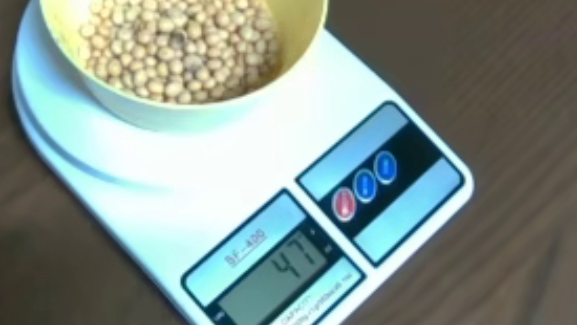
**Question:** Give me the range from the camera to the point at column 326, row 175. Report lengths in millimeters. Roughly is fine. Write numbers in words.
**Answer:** Three hundred twenty-six millimetres

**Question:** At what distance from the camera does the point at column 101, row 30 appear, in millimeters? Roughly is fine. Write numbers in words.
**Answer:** Three hundred six millimetres

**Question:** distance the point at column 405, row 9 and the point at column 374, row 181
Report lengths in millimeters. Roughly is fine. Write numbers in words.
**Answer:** One hundred twenty-two millimetres

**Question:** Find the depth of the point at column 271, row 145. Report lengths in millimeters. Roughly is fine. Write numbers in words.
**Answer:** Three hundred twenty-five millimetres

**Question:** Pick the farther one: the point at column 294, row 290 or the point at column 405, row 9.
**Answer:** The point at column 405, row 9

